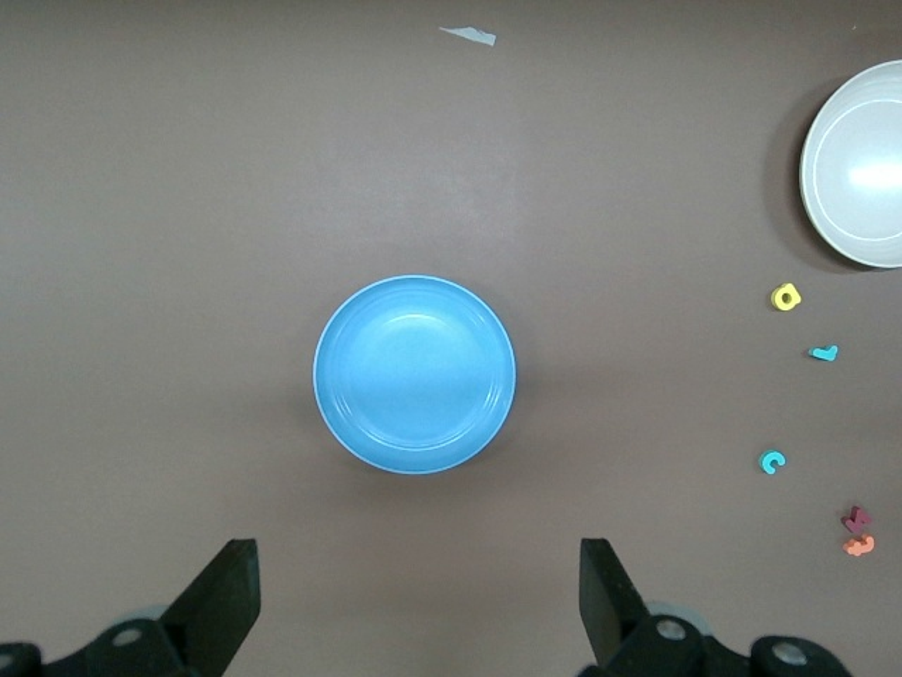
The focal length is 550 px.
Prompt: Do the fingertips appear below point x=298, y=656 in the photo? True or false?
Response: False

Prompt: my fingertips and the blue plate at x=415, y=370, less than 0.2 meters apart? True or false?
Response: False

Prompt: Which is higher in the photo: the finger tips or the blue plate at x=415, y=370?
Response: The blue plate at x=415, y=370

